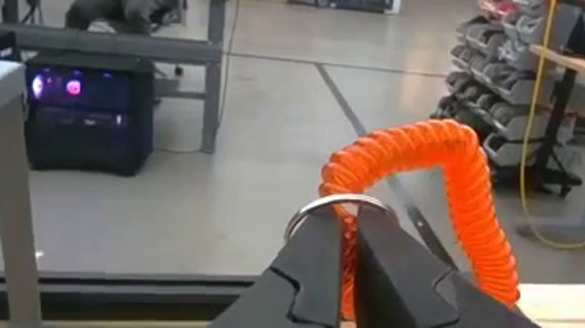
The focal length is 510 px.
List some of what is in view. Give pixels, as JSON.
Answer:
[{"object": "orange coiled cord", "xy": [423, 142]}]

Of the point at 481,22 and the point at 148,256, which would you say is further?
the point at 481,22

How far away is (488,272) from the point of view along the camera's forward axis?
0.391 feet

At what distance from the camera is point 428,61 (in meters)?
4.509

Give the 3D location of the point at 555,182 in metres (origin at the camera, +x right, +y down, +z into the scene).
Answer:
(1.320, 0.093, 2.541)

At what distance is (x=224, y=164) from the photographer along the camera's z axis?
2522 mm

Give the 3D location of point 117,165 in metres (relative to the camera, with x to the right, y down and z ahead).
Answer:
(-0.779, 0.005, 2.293)

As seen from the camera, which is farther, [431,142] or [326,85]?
[326,85]

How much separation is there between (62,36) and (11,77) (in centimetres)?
228.2

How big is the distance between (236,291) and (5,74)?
18.1 centimetres

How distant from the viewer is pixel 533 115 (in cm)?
238.7

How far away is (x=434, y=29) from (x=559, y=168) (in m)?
2.669

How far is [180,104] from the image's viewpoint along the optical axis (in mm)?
3221

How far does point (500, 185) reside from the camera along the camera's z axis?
256.6 centimetres

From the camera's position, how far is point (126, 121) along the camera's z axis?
7.320 ft

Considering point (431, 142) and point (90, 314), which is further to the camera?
point (90, 314)

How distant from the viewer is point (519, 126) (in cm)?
245.4

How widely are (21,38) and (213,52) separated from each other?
83.3 cm
